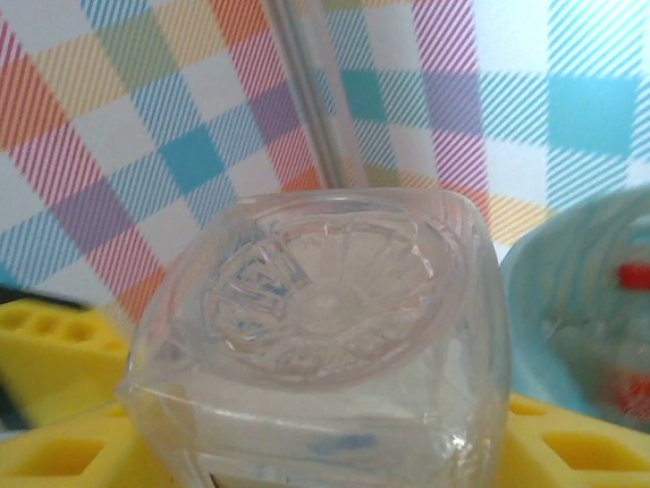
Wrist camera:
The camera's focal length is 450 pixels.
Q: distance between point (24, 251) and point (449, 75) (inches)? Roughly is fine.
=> 24
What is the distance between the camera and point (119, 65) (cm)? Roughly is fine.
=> 61
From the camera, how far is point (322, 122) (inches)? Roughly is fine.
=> 33
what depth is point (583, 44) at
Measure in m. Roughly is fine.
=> 0.44
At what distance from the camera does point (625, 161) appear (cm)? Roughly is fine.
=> 48
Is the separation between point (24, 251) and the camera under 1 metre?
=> yes
